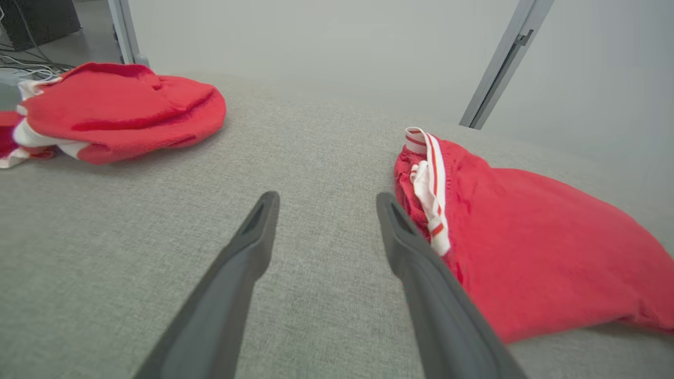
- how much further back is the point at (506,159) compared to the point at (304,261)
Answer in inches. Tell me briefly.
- 6.0 inches, approximately.
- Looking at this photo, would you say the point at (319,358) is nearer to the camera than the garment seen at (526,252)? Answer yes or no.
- Yes
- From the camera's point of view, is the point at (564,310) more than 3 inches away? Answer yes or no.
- Yes
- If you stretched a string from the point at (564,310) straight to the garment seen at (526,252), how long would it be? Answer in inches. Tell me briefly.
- About 1.6 inches apart.
